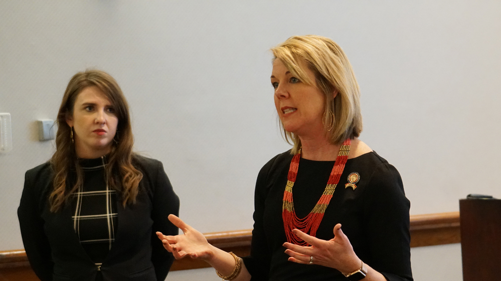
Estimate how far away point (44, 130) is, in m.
4.843
